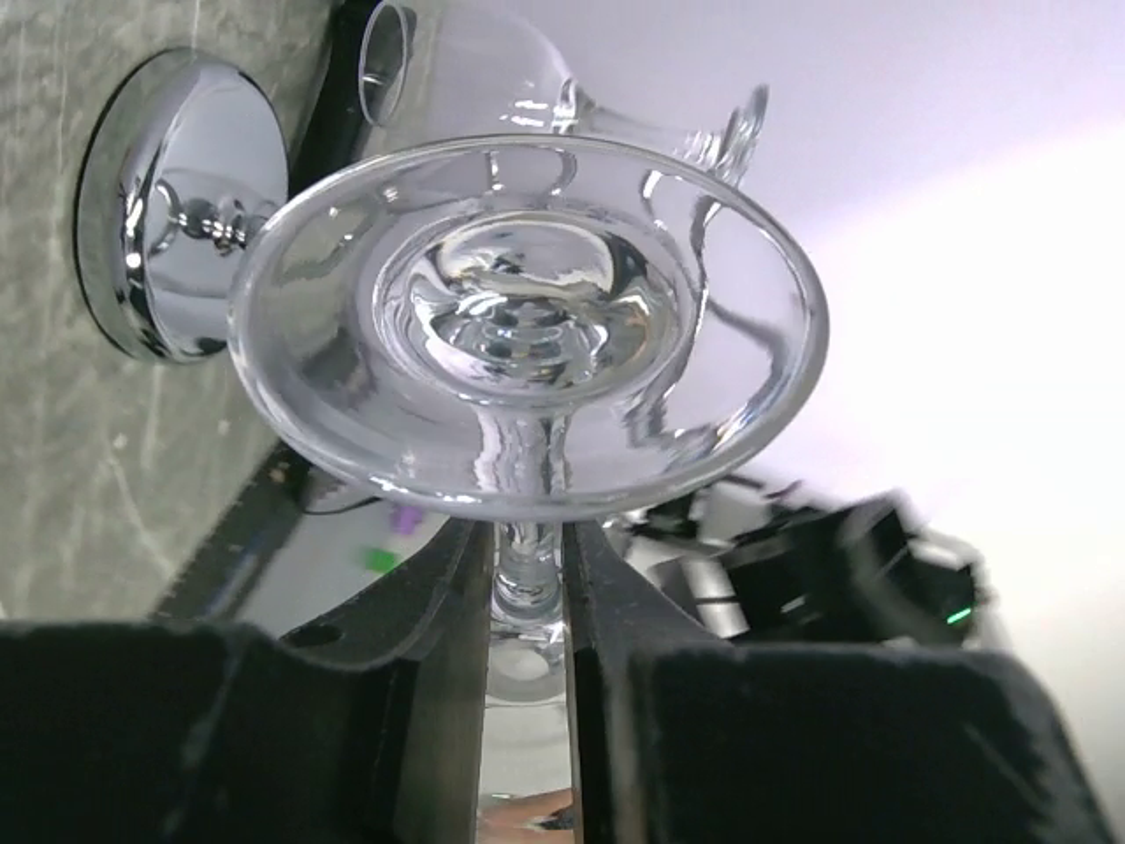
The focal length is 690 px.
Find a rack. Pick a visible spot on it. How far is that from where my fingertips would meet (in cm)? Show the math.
Where the fingertips would meet: at (532, 508), depth ≈ 14.9 cm
Rack: at (159, 213), depth ≈ 28.7 cm
Ahead = object depth - fingertip depth = 28.7 - 14.9 = 13.8 cm
Right of the fingertips ≈ -16.3 cm
Down from the fingertips ≈ -10.7 cm
Straight-line distance = sqrt(ahead^2 + right^2 + down^2) = sqrt(13.8^2 + (-16.3)^2 + (-10.7)^2) = 23.9 cm
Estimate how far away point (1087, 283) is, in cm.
79.8
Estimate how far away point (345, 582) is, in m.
0.94
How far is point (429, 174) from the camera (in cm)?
15.8
